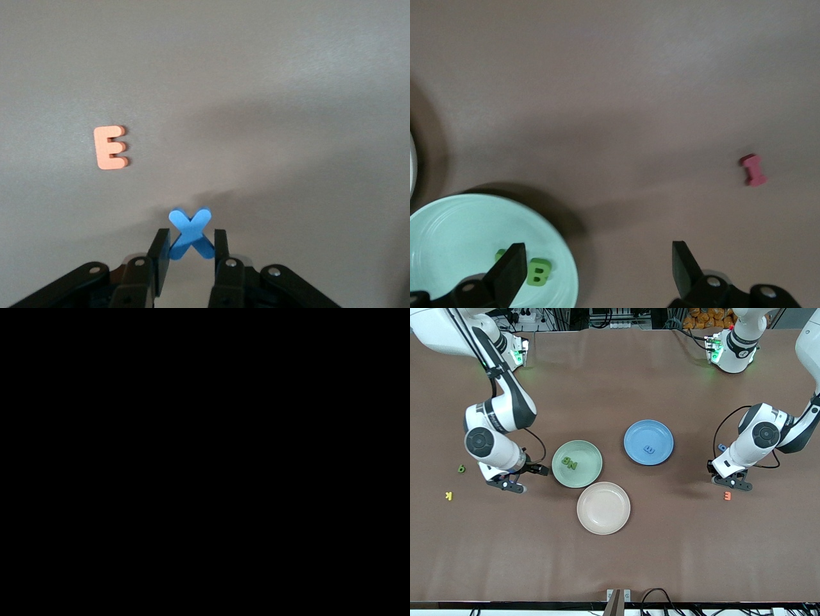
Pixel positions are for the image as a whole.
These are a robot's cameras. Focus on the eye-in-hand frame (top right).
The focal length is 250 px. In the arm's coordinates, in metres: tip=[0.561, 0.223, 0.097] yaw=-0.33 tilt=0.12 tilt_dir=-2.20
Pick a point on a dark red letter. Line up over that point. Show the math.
Dark red letter: pixel (753, 171)
Where the gripper would land: (608, 189)
Error right in the picture ≈ 0.147 m
Error up in the picture ≈ 0.021 m
Picture right, in the arm's axes = (cos(yaw), sin(yaw)) = (cos(-0.33), sin(-0.33)) = (0.946, -0.324)
Picture up, in the arm's axes = (-sin(yaw), cos(yaw)) = (0.324, 0.946)
Move = error right × picture right + error up × picture up = 0.147 × (0.946, -0.324) + 0.021 × (0.324, 0.946) = (0.146, -0.028) m
New position = tip + move = (0.561, 0.223) + (0.146, -0.028) = (0.707, 0.195) m
Distance to move = √(0.146² + (-0.028)²) = 0.149 m
Lined up before the move (within 0.02 m)? 0.149 ≥ 0.02, so no
